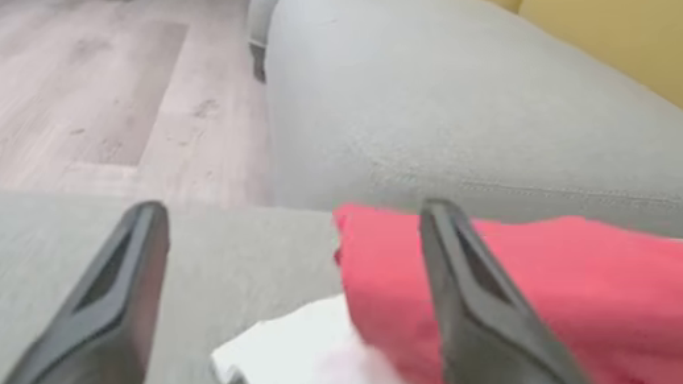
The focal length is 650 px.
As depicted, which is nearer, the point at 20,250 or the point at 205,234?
the point at 20,250

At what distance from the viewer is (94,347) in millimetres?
72

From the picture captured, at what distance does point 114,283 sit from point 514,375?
0.172 feet

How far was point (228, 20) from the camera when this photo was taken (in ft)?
7.818

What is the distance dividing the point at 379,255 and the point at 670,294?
0.096 meters

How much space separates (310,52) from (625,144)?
47.7 cm

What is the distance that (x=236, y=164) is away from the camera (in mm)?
1320

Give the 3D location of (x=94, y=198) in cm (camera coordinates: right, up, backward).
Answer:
(-17.8, -0.5, -45.2)

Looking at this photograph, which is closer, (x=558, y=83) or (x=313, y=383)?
(x=313, y=383)

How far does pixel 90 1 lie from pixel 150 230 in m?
2.497

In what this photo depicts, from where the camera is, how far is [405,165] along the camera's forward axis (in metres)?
0.632

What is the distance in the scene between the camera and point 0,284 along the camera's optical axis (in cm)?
30.9

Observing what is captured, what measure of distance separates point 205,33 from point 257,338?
203.2cm

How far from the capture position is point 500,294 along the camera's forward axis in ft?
0.282

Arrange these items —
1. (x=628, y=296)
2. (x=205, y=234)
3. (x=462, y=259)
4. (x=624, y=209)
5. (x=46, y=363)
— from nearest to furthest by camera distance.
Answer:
1. (x=46, y=363)
2. (x=462, y=259)
3. (x=628, y=296)
4. (x=205, y=234)
5. (x=624, y=209)

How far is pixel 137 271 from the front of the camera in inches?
3.31

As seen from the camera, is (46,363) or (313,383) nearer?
(46,363)

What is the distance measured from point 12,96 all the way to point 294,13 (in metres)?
0.693

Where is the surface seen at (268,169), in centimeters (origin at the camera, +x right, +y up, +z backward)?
(-15.2, 4.6, -132.6)

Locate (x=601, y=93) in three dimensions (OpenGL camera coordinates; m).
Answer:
(0.347, 0.133, -0.888)

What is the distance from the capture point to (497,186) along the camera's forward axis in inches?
24.97

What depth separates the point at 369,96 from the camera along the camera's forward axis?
754mm

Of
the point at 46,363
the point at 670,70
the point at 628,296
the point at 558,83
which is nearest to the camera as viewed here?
the point at 46,363
